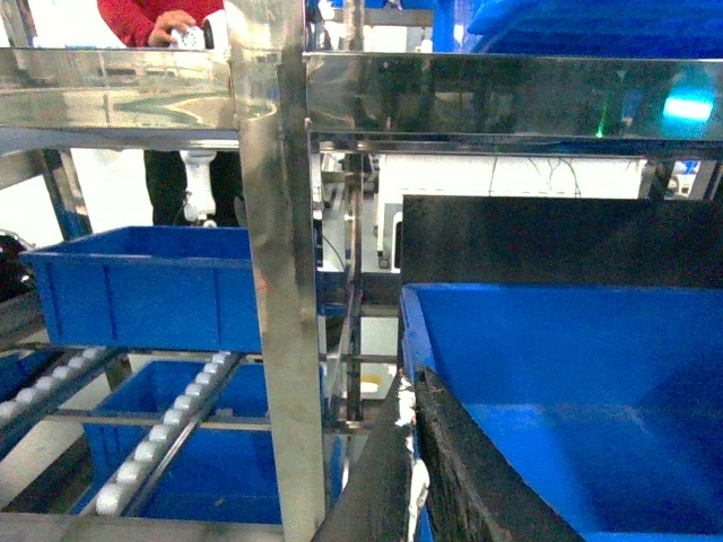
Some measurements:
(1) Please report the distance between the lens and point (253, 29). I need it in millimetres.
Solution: Around 209 mm.
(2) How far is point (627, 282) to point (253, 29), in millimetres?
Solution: Around 518 mm.
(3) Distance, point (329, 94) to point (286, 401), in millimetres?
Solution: Around 198 mm.
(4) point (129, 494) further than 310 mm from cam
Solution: Yes.
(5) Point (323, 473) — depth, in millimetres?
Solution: Around 343 mm.
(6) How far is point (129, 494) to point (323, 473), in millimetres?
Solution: Around 264 mm.
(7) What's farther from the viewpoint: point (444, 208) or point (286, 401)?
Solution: Point (444, 208).
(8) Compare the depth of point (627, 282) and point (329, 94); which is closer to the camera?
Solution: Point (329, 94).
